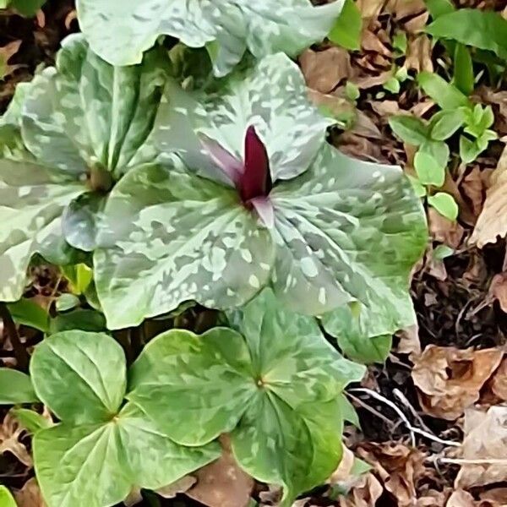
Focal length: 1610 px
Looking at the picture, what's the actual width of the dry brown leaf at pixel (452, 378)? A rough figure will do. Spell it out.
five centimetres
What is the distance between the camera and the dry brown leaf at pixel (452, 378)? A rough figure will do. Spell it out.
one hundred twenty-five centimetres
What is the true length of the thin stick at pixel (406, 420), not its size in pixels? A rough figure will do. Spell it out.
nine centimetres
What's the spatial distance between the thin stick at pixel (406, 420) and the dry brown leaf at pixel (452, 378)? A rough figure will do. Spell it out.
six centimetres
